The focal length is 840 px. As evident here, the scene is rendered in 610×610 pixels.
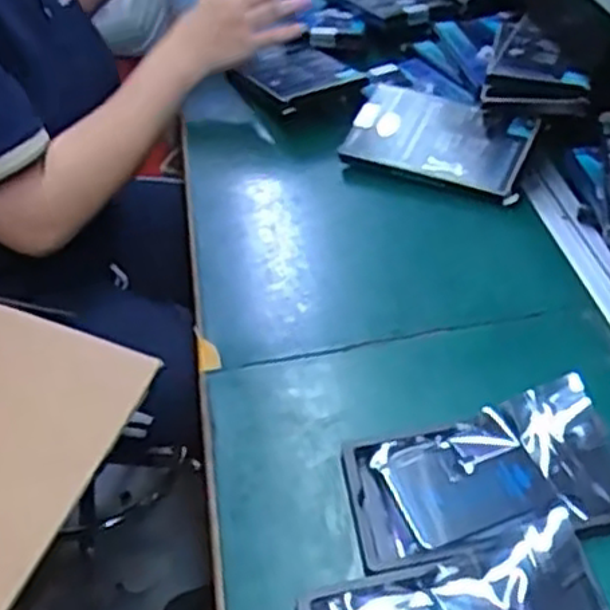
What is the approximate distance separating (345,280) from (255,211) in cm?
12.8

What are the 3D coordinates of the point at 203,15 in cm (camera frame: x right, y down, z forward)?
(-10.5, -30.2, 87.6)

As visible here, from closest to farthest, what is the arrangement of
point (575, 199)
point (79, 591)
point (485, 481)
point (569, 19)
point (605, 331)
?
point (485, 481)
point (605, 331)
point (575, 199)
point (569, 19)
point (79, 591)

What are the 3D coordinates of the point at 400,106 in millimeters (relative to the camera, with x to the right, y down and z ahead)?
(91, -190, 792)

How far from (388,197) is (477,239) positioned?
103mm

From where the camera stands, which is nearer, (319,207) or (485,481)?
(485,481)

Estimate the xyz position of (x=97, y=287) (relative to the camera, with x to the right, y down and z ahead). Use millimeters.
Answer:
(-252, -22, 1058)

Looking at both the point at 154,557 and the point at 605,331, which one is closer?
the point at 605,331

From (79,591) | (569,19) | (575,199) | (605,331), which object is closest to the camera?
(605,331)

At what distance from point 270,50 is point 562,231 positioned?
37.7cm

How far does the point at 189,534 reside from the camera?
4.226ft

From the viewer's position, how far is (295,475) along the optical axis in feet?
1.741

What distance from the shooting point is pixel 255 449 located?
0.552 meters

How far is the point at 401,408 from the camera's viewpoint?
0.561 meters

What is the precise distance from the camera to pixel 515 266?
2.156 ft

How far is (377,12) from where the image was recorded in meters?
0.963

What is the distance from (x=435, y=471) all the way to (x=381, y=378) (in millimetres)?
89

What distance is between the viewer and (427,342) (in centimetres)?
60.9

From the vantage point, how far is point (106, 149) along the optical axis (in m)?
0.791

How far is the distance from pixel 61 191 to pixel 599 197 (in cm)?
47.8

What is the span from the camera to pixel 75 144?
0.791 m

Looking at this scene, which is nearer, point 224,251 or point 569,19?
point 224,251

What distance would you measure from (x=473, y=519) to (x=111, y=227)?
2.224ft
